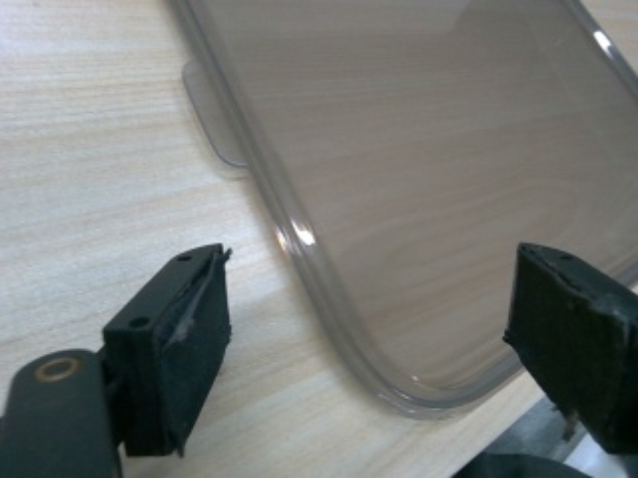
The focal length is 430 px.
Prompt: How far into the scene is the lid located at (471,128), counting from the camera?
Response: 207mm

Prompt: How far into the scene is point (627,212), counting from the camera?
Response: 233mm

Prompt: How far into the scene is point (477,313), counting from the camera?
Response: 157mm

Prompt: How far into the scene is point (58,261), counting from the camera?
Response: 111mm

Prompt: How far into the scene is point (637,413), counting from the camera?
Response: 67mm

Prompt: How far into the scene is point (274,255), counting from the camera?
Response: 135mm

